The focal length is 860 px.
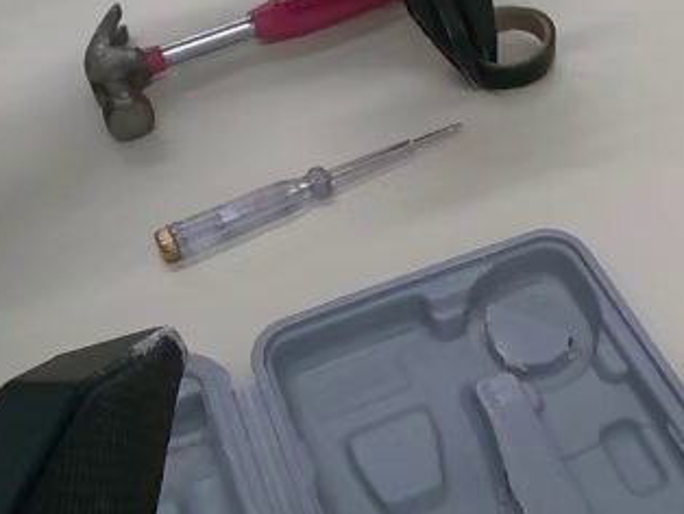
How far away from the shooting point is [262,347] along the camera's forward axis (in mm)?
274

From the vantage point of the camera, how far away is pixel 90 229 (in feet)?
1.140

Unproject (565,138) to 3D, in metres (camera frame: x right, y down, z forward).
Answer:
(0.093, -0.049, 0.350)

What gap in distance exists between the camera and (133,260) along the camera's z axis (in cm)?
33.5

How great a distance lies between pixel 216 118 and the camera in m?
0.380

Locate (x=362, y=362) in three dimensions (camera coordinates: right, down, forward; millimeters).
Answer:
(7, 36, 287)

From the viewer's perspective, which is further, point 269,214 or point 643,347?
point 269,214

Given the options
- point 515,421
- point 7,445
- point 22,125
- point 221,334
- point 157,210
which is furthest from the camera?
point 22,125

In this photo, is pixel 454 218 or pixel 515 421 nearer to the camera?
pixel 515 421

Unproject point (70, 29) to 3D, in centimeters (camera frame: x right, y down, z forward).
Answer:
(-13.2, -11.1, 43.0)

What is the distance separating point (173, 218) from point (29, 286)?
5.9cm

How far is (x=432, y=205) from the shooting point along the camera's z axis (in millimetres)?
335

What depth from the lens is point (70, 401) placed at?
2.89 inches

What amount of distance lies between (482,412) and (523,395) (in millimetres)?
14

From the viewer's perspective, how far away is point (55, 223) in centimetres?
35.1

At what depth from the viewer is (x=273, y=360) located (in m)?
0.275

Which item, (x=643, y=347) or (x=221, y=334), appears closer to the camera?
(x=643, y=347)

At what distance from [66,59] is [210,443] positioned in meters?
0.226

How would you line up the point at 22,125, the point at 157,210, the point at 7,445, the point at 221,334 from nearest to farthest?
the point at 7,445 → the point at 221,334 → the point at 157,210 → the point at 22,125

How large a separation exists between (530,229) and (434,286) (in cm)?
4.0

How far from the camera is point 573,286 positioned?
0.938 ft

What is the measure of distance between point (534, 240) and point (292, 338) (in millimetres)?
89

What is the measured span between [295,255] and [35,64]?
180mm
